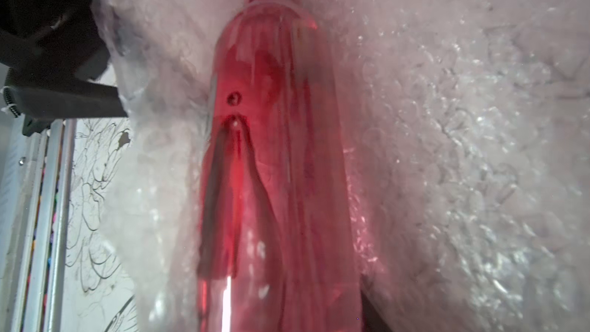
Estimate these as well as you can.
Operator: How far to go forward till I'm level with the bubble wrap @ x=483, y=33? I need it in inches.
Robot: Close to 2.0 in.
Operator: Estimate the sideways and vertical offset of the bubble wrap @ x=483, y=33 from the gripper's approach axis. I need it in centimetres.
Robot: Shift 8.6 cm right and 8.4 cm up.
